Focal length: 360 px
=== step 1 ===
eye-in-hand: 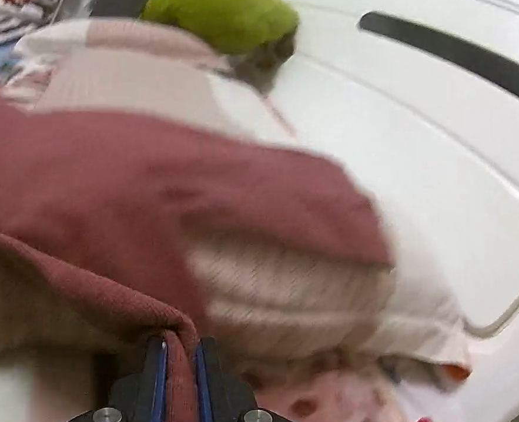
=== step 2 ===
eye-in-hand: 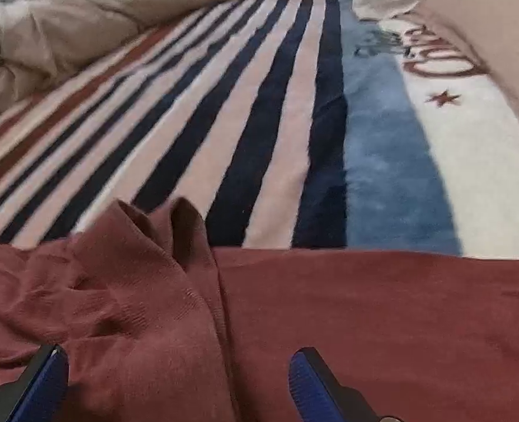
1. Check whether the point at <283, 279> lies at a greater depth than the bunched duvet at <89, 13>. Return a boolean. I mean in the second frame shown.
False
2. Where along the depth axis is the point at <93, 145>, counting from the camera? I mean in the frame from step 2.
37.5 centimeters
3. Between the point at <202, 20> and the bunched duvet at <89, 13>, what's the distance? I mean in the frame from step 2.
28.5 centimeters
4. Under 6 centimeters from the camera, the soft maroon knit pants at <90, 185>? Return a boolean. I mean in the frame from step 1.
False
